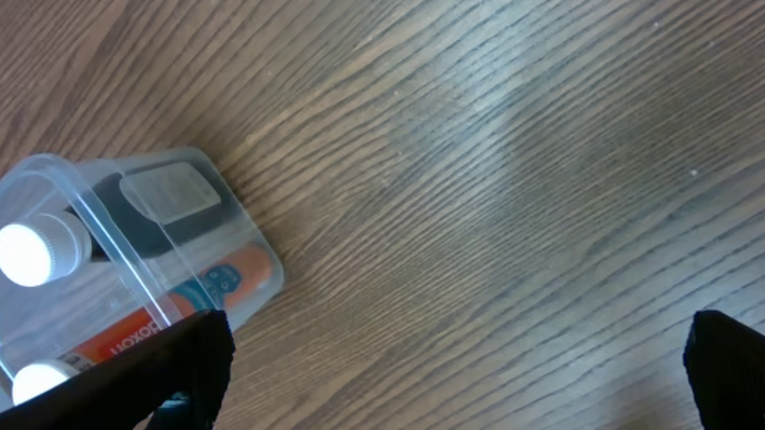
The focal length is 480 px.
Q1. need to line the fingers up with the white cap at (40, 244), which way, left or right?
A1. left

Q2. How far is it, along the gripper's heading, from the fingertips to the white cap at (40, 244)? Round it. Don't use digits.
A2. ten centimetres

